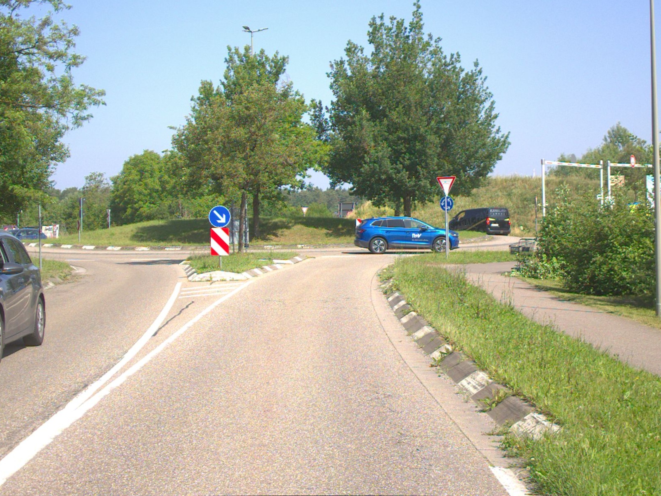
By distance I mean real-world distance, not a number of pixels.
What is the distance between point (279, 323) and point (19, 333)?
21.3 feet

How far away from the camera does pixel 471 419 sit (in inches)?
433

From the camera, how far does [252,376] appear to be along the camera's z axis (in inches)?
549

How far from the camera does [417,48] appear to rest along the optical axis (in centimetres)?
7034

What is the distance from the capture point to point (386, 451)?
9.34m

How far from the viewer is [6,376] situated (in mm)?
13862

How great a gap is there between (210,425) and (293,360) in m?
5.12

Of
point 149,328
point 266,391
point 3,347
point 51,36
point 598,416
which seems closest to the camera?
point 598,416

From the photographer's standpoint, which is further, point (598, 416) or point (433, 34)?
point (433, 34)

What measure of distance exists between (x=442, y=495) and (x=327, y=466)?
3.28 feet

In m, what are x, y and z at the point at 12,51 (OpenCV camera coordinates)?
(-10.15, -6.23, 45.00)

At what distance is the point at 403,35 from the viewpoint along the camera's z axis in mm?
73361

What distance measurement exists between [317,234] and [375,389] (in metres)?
57.0

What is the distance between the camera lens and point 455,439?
393 inches

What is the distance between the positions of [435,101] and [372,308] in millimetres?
45507

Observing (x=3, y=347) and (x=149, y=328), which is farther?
(x=149, y=328)

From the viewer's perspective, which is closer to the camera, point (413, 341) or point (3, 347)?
point (3, 347)

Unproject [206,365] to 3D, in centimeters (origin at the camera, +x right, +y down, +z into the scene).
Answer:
(-131, 124, 1498)

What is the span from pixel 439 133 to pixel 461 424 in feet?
192

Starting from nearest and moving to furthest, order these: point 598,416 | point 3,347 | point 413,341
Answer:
point 598,416
point 3,347
point 413,341

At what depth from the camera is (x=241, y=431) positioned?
10.2 m

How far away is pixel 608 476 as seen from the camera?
758cm

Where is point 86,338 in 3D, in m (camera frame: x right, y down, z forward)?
(-3.21, 1.18, 18.60)
